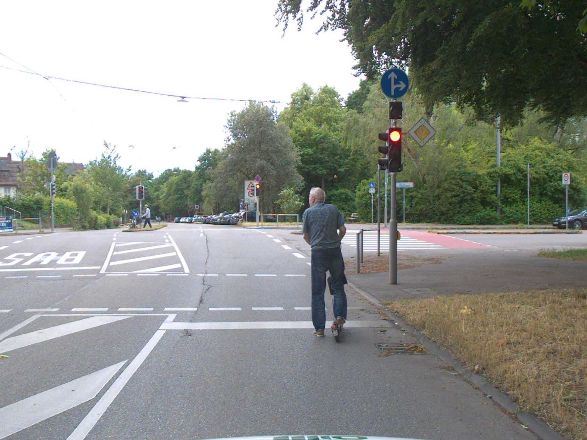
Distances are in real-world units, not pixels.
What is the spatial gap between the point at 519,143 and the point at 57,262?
44977mm

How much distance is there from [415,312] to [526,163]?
3881cm

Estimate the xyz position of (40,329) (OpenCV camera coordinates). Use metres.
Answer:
(-3.27, 1.35, 7.65)

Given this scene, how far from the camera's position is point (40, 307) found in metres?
9.43

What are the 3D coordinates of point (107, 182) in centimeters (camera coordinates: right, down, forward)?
(-1930, -371, 6118)

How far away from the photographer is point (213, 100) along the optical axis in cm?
2795

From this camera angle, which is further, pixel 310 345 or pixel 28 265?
pixel 28 265

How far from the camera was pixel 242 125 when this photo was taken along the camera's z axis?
177 ft

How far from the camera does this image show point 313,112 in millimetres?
71704

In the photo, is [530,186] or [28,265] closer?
[28,265]

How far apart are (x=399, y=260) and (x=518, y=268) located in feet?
13.0

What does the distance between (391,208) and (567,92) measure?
28061 mm

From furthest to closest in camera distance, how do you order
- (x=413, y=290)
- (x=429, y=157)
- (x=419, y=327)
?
(x=429, y=157) > (x=413, y=290) > (x=419, y=327)

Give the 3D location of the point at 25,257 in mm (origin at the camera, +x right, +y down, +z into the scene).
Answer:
(-8449, 1142, 18598)

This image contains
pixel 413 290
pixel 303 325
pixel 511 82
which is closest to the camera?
pixel 303 325

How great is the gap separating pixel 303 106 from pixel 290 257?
62.8 metres

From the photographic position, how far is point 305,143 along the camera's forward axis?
201 ft

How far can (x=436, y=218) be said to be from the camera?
43535 millimetres

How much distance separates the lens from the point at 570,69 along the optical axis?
13.6m

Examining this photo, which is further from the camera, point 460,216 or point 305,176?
point 305,176

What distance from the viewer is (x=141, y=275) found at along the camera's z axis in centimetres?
1388

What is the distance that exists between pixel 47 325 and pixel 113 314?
1.06m

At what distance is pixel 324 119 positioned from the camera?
69900 millimetres
